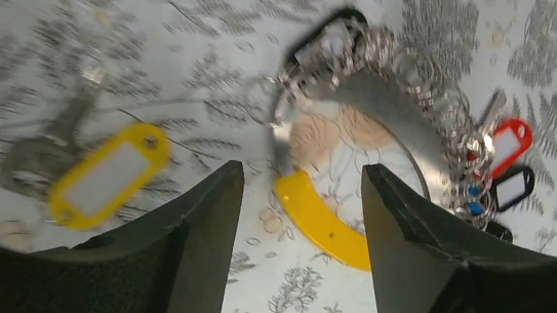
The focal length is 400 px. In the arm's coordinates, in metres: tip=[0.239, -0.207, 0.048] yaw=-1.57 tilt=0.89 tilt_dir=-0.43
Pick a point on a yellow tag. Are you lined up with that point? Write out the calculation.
Yellow tag: at (92, 191)
Going straight down, the gripper lands at: (264, 156)
Offset right in the image ≈ -0.069 m
Offset up in the image ≈ -0.009 m
Image right, in the arm's axes = (cos(yaw), sin(yaw)) = (cos(-1.57), sin(-1.57)) = (0.001, -1.000)
Image up, in the arm's axes = (-sin(yaw), cos(yaw)) = (1.000, 0.001)
Move = offset right × image right + offset up × image up = -0.069 × (0.001, -1.000) + (-0.009) × (1.000, 0.001) = (-0.009, 0.069) m
Goal = tip + move = (0.239, -0.207) + (-0.009, 0.069) = (0.230, -0.138) m
Distance to move = √((-0.009)² + 0.069²) = 0.070 m
Lined up (within 0.02 m)? 0.070 ≥ 0.02, so no
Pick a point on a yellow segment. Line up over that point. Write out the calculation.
Yellow segment: at (311, 214)
Going straight down, the gripper lands at: (264, 156)
Offset right in the image ≈ 0.022 m
Offset up in the image ≈ -0.029 m
Image right, in the arm's axes = (cos(yaw), sin(yaw)) = (cos(-1.57), sin(-1.57)) = (0.001, -1.000)
Image up, in the arm's axes = (-sin(yaw), cos(yaw)) = (1.000, 0.001)
Move = offset right × image right + offset up × image up = 0.022 × (0.001, -1.000) + (-0.029) × (1.000, 0.001) = (-0.029, -0.022) m
Goal = tip + move = (0.239, -0.207) + (-0.029, -0.022) = (0.210, -0.229) m
Distance to move = √((-0.029)² + (-0.022)²) = 0.036 m
Lined up already (within 0.02 m)? 0.036 ≥ 0.02, so no
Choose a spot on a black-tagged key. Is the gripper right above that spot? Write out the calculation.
Black-tagged key: at (511, 188)
Going straight down, the gripper lands at: (264, 156)
Offset right in the image ≈ 0.163 m
Offset up in the image ≈ -0.032 m
Image right, in the arm's axes = (cos(yaw), sin(yaw)) = (cos(-1.57), sin(-1.57)) = (0.001, -1.000)
Image up, in the arm's axes = (-sin(yaw), cos(yaw)) = (1.000, 0.001)
Move = offset right × image right + offset up × image up = 0.163 × (0.001, -1.000) + (-0.032) × (1.000, 0.001) = (-0.032, -0.163) m
Goal = tip + move = (0.239, -0.207) + (-0.032, -0.163) = (0.207, -0.370) m
Distance to move = √((-0.032)² + (-0.163)²) = 0.166 m
Lined up (within 0.02 m)? 0.166 ≥ 0.02, so no
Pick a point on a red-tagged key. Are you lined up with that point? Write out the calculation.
Red-tagged key: at (514, 137)
Going straight down, the gripper lands at: (264, 156)
Offset right in the image ≈ 0.161 m
Offset up in the image ≈ 0.001 m
Image right, in the arm's axes = (cos(yaw), sin(yaw)) = (cos(-1.57), sin(-1.57)) = (0.001, -1.000)
Image up, in the arm's axes = (-sin(yaw), cos(yaw)) = (1.000, 0.001)
Move = offset right × image right + offset up × image up = 0.161 × (0.001, -1.000) + 0.001 × (1.000, 0.001) = (0.001, -0.161) m
Goal = tip + move = (0.239, -0.207) + (0.001, -0.161) = (0.240, -0.368) m
Distance to move = √(0.001² + (-0.161)²) = 0.161 m
Lined up (within 0.02 m)? 0.161 ≥ 0.02, so no
